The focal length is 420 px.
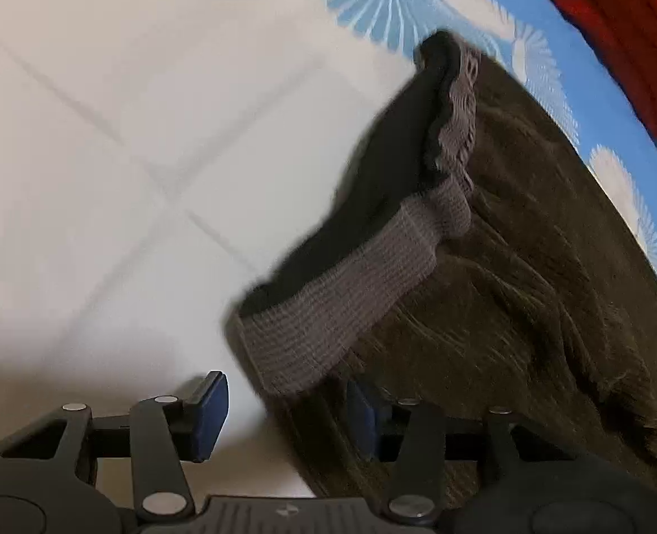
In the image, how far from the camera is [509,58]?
40.3 cm

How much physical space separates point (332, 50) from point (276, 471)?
268 mm

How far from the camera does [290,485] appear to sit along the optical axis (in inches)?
7.18

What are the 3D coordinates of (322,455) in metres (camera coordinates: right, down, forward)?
(-0.002, 0.088, 0.183)

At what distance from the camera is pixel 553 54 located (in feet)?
1.598

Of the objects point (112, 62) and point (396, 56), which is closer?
point (112, 62)

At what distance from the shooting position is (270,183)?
0.221m

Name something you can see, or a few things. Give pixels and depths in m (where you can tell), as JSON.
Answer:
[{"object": "red knitted garment", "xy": [629, 16]}, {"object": "dark brown pants", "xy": [528, 298]}, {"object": "sheet", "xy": [48, 157], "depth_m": 0.167}]

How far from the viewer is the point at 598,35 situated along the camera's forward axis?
1.953 feet

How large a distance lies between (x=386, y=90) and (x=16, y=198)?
247 millimetres

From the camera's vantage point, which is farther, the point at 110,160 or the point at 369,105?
the point at 369,105

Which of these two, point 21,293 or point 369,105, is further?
point 369,105

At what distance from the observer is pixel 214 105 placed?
0.217 meters

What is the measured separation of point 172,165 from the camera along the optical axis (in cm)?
19.8

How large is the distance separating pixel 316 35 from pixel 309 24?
1.2 cm

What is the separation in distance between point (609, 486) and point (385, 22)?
35.3 cm

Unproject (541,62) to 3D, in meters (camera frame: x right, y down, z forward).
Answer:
(0.280, -0.264, 0.449)

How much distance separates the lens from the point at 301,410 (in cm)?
18.6
